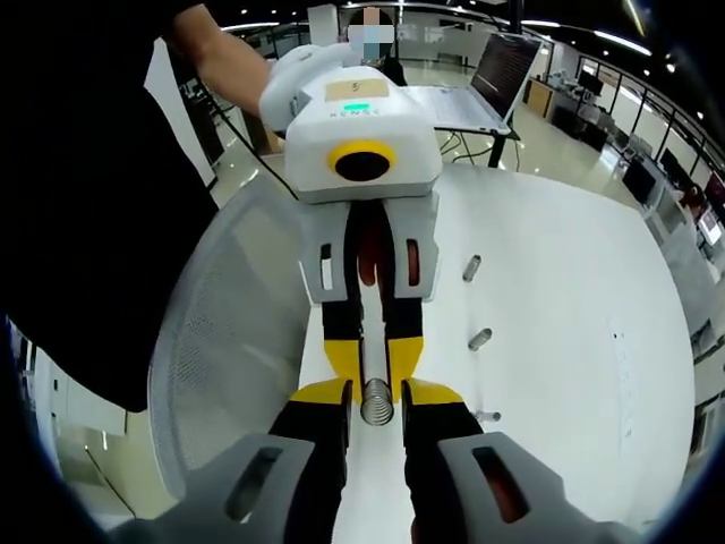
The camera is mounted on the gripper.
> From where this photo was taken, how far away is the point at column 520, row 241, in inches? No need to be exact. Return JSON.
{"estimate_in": 16}
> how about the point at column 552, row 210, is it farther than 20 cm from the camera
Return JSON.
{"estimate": true}
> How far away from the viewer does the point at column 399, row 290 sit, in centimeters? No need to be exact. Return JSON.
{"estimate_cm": 14}
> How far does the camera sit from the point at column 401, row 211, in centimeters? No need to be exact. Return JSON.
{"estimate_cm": 13}
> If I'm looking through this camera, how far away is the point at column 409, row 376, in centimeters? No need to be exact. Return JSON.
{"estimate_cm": 13}
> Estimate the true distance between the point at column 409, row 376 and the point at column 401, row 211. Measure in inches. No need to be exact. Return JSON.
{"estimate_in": 4}
